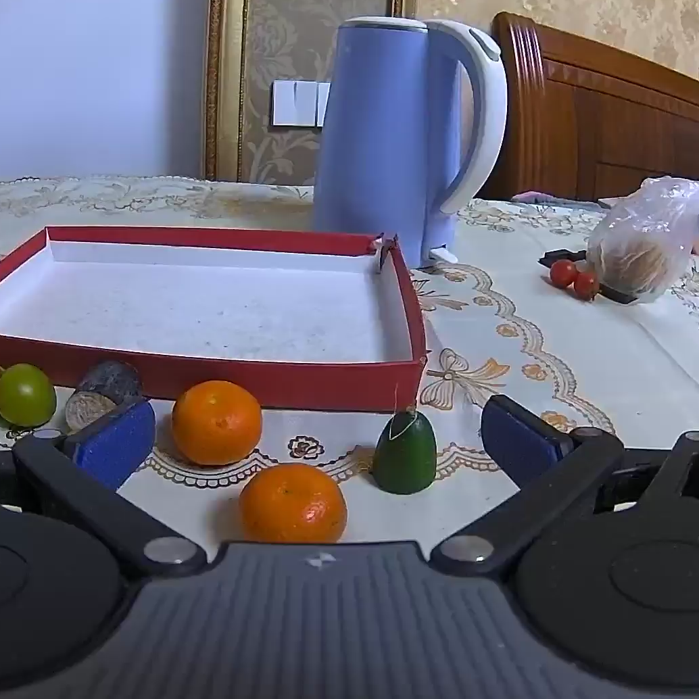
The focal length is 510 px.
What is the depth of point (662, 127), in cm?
114.7
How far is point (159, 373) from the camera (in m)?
0.263
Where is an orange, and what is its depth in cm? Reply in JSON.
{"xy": [289, 502], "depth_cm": 17.9}
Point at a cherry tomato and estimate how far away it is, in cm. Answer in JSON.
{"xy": [563, 270], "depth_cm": 45.6}
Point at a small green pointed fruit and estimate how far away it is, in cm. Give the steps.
Location: (405, 456)
Endpoints: (374, 451), (436, 451)
Size in pixels = 436 - 374 = 62 px
True size ≈ 2.9 cm
Distance from the camera = focal length · true size / size in pixels = 510 · 2.9 / 62 = 23.9 cm
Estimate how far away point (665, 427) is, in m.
0.264
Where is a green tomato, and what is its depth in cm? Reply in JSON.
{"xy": [22, 395], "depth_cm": 23.0}
